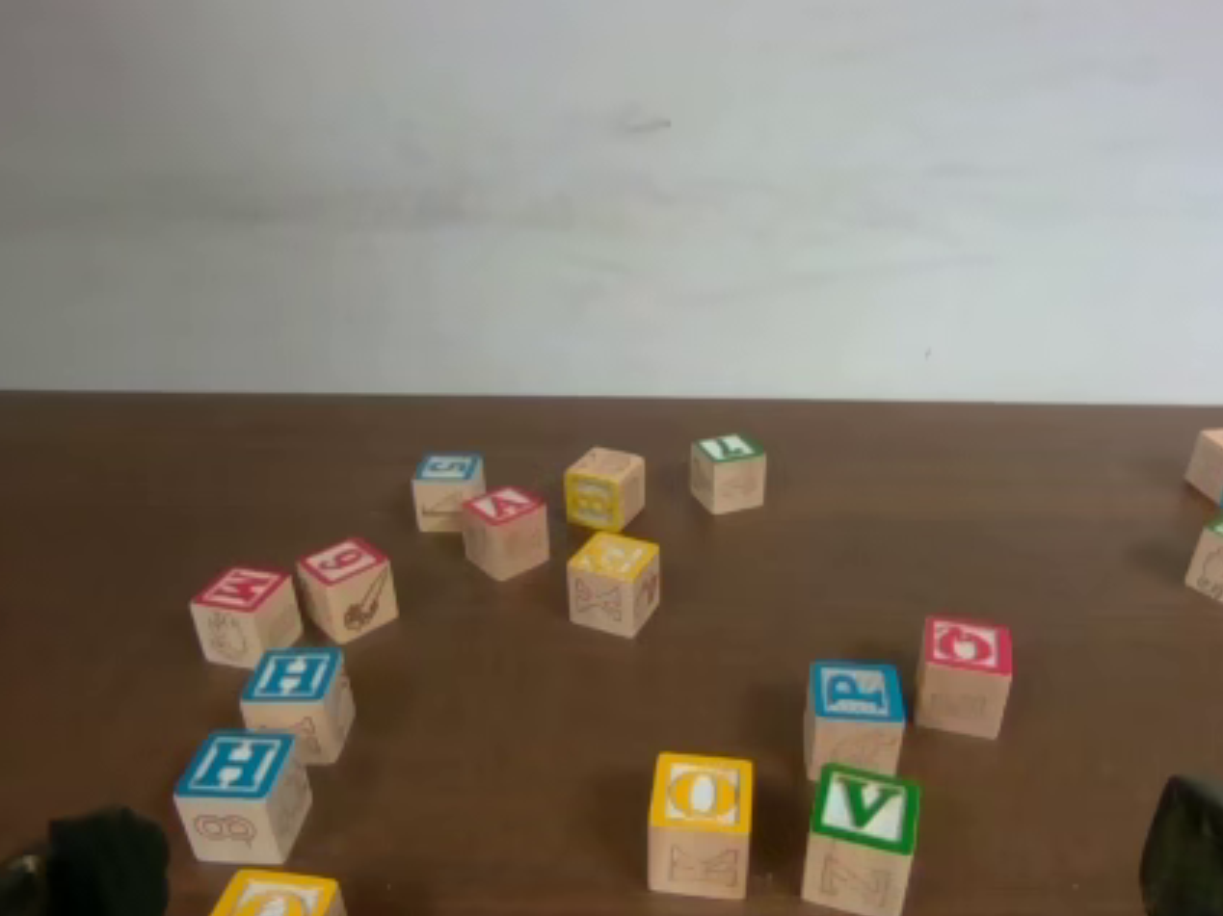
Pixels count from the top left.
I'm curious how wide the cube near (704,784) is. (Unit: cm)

Somewhere near 3.0cm.

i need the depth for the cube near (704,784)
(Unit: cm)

28.9cm from the camera.

